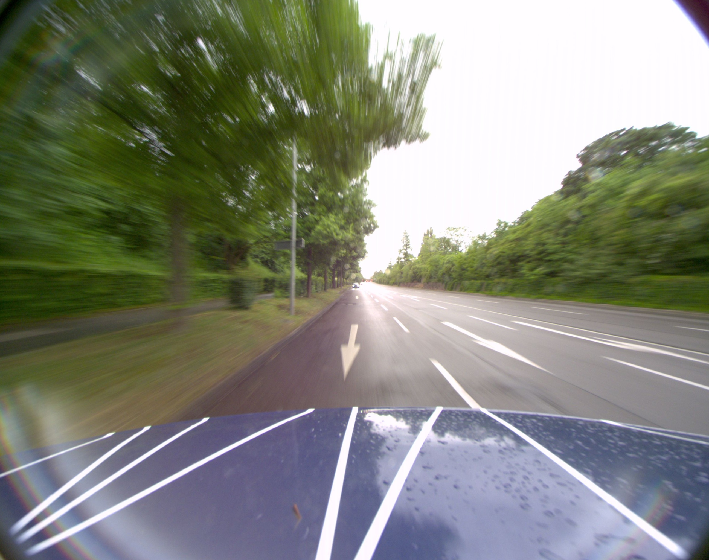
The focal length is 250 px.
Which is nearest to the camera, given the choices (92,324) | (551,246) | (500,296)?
(92,324)

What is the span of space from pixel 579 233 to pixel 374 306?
14646mm

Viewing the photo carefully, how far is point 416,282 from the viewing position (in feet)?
181

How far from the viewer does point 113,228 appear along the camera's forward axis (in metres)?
10.9

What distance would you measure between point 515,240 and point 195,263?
2535 centimetres

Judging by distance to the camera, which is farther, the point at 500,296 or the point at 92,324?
the point at 500,296

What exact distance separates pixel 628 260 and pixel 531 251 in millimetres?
6988

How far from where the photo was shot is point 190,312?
4.68 metres

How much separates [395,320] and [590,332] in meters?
6.31

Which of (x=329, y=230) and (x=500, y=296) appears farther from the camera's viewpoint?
(x=500, y=296)

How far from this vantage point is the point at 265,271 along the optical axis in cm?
2689

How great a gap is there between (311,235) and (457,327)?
33.9 ft

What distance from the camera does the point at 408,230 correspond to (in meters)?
77.1

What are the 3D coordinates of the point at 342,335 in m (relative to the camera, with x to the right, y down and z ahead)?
(-0.41, 1.64, 7.76)

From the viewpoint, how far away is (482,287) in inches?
1043

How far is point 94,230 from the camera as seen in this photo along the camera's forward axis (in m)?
11.3

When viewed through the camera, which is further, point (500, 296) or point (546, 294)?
point (500, 296)

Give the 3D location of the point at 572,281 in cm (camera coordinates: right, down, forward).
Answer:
(1369, -7, 1575)

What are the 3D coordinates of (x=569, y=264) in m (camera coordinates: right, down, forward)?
(13.98, -1.23, 16.32)

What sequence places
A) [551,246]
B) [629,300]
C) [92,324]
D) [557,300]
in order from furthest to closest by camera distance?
[551,246]
[557,300]
[629,300]
[92,324]

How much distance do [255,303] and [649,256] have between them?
60.1 ft

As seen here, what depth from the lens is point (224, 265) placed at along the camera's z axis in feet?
59.6

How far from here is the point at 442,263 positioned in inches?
1538
